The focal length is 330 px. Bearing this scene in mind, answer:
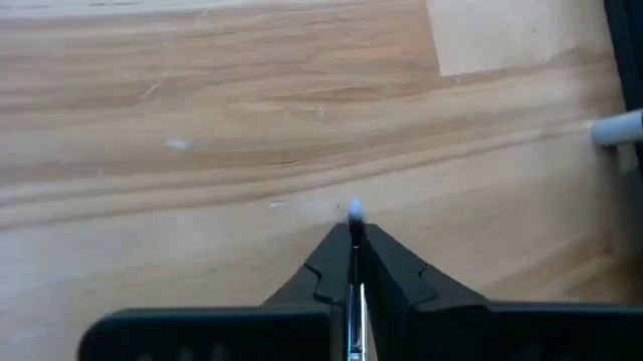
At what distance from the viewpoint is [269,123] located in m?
0.100

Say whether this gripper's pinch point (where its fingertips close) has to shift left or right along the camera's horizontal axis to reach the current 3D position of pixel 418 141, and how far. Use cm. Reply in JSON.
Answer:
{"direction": "right", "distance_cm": 2.1}

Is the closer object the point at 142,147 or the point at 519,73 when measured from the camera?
the point at 142,147

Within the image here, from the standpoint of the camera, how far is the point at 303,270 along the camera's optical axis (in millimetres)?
71

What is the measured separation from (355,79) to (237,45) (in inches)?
1.51

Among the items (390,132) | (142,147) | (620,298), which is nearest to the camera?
(142,147)

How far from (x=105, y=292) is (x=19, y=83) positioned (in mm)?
60

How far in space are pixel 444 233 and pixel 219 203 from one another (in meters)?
0.076

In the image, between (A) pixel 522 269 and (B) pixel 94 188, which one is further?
(A) pixel 522 269

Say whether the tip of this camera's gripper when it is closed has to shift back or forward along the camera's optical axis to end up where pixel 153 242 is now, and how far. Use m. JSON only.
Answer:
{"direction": "back", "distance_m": 0.019}

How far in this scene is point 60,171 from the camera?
3.37 inches

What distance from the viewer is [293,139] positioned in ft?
0.333

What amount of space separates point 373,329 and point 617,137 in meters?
0.123

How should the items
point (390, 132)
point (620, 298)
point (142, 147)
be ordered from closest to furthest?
1. point (142, 147)
2. point (390, 132)
3. point (620, 298)

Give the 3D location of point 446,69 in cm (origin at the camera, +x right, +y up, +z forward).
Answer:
(4.3, 4.1, 11.8)

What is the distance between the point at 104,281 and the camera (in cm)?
8.7

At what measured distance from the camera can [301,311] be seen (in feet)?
0.114

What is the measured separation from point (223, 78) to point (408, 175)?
6.7 cm

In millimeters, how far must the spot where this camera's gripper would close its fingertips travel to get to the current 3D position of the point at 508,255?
59

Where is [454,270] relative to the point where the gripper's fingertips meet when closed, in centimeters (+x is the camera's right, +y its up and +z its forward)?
(3.4, -1.3, 0.6)

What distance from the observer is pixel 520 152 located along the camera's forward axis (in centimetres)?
12.4

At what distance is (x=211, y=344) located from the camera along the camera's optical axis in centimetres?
3.5

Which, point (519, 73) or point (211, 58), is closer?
point (211, 58)

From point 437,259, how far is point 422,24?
0.084 m

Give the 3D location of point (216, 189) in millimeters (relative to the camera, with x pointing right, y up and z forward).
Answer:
(-33, -2, 95)

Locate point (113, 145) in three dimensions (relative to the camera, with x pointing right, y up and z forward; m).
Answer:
(-0.059, 0.010, 0.089)

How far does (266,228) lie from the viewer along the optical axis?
9.9 cm
